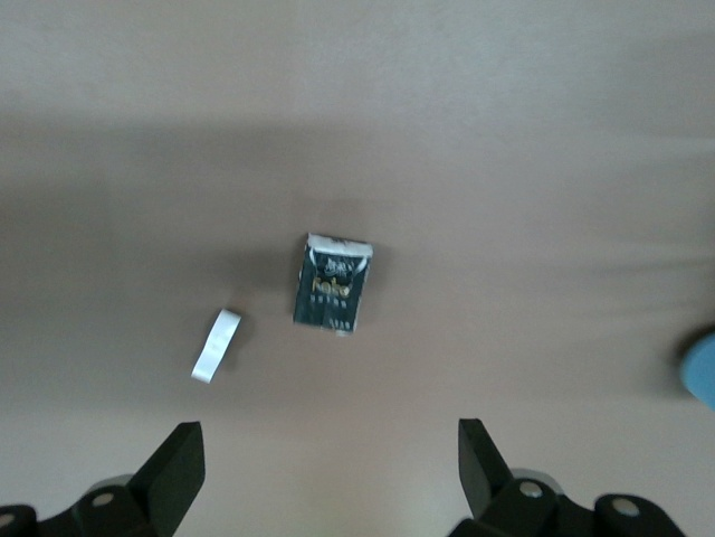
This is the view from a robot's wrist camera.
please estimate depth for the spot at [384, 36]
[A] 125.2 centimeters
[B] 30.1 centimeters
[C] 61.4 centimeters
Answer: [B] 30.1 centimeters
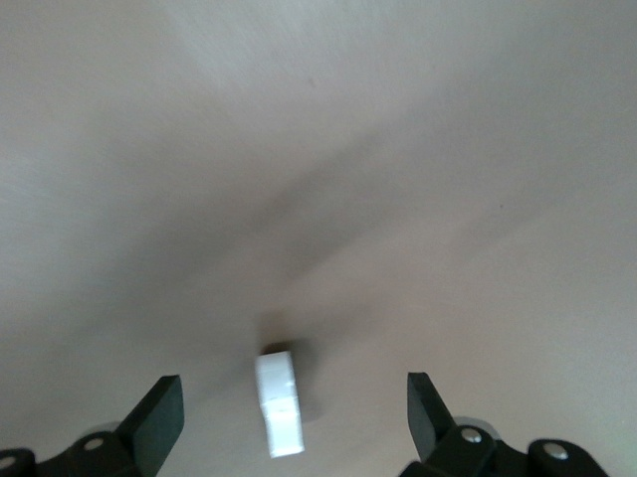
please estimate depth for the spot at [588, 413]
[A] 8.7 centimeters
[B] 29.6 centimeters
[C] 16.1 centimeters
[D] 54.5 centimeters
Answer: [B] 29.6 centimeters
